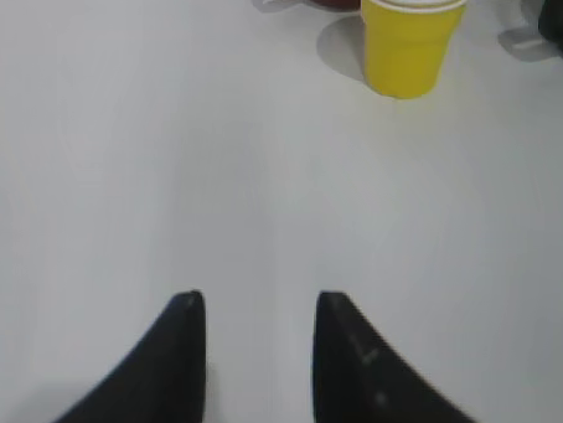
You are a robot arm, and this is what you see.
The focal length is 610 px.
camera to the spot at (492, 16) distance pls About 46.7cm from the camera.
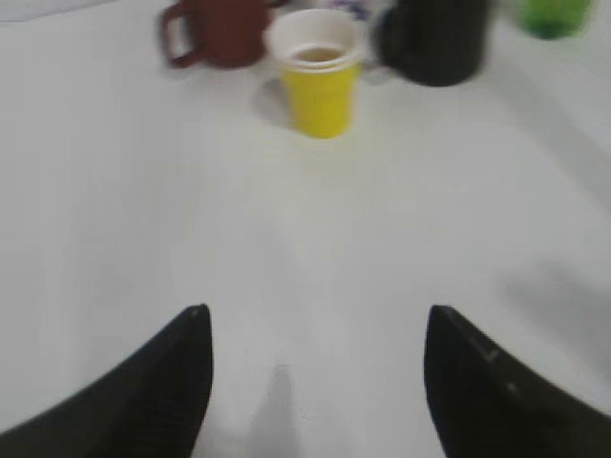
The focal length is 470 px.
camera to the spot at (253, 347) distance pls About 28.7cm from the camera.
